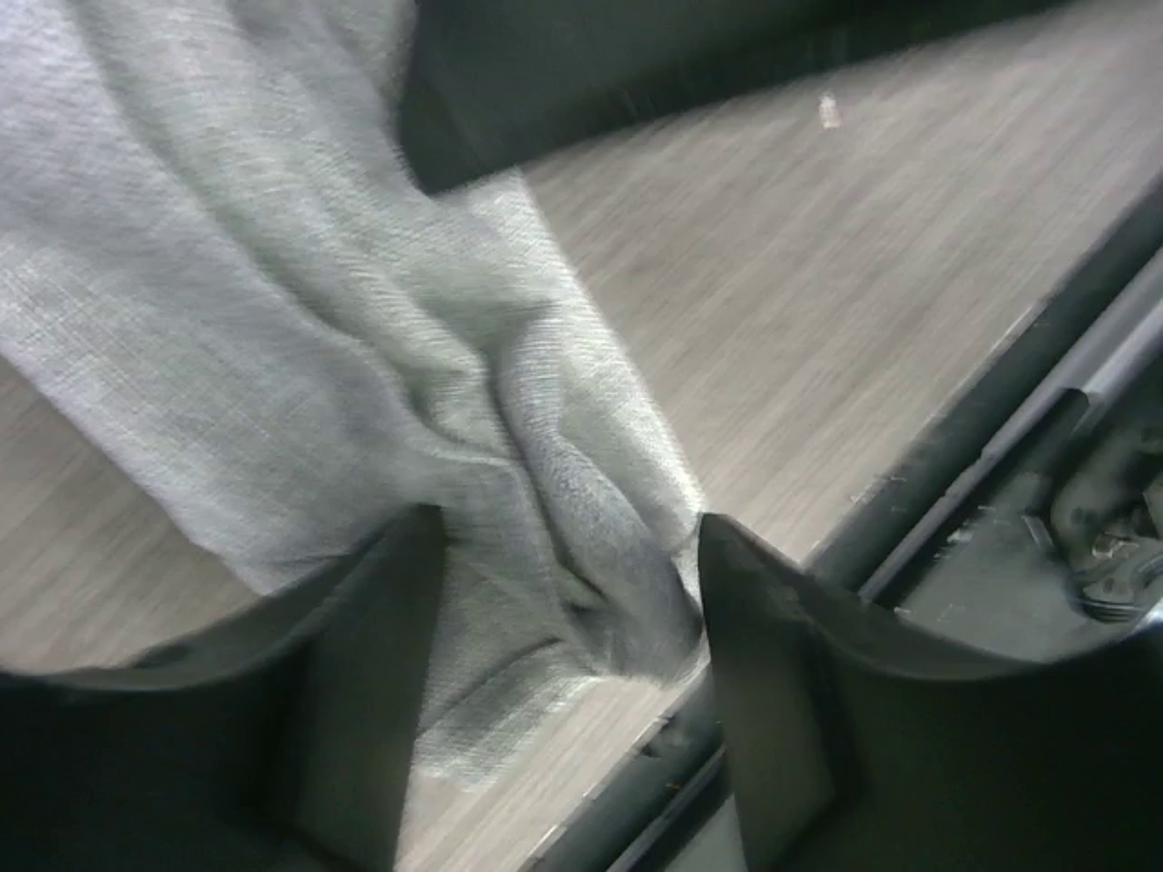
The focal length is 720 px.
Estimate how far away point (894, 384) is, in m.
0.21
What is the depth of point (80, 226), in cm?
11.5
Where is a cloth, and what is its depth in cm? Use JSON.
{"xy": [309, 346], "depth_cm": 13.0}
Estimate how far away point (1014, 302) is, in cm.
22.2
